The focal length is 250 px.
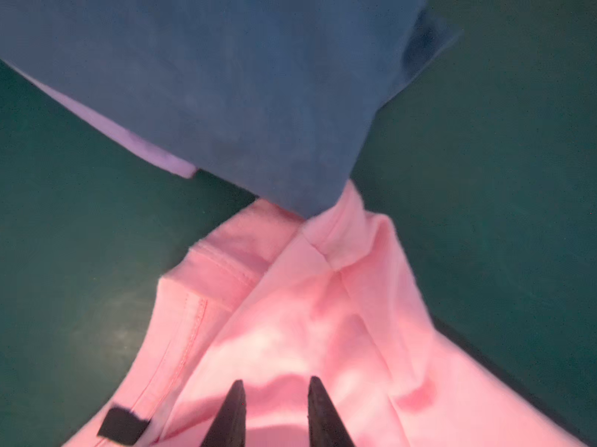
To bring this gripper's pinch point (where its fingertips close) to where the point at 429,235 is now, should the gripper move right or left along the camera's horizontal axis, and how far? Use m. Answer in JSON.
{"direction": "right", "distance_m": 0.075}

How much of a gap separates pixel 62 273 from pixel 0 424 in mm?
89

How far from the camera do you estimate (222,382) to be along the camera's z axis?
121 mm

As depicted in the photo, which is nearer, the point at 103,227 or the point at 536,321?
the point at 103,227

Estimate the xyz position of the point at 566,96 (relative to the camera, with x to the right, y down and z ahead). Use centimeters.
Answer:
(12.7, -5.7, 13.3)

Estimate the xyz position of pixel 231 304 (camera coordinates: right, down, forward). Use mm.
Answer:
(-33, 37, 119)

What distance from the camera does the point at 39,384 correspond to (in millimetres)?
118

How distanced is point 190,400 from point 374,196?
0.438 ft

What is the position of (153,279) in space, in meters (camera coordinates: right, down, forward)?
(-0.073, 0.026, 0.118)

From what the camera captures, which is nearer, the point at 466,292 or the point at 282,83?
the point at 282,83

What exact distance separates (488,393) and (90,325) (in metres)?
0.216

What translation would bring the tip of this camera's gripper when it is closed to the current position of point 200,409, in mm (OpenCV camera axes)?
(-41, 37, 30)

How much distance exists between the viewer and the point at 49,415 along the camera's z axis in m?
0.120

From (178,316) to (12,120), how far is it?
11.2cm

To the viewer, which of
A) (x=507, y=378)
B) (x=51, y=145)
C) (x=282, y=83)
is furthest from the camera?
(x=507, y=378)

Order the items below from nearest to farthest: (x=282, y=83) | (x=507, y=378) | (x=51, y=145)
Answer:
1. (x=282, y=83)
2. (x=51, y=145)
3. (x=507, y=378)

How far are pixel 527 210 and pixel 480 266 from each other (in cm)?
3.5

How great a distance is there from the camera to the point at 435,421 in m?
0.143

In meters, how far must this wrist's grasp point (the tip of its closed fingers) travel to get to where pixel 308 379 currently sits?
0.041

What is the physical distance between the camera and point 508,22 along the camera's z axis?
125 mm

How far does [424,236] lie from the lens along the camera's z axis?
0.133 metres

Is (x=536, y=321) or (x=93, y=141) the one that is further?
(x=536, y=321)

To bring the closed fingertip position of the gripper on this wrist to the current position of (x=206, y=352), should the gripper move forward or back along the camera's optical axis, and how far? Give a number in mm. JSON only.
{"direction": "forward", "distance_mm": 26}

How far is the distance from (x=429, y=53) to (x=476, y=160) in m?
0.053

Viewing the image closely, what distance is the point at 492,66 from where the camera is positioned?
12.7 centimetres

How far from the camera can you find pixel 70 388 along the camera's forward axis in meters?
0.120

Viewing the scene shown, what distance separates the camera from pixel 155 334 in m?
0.120
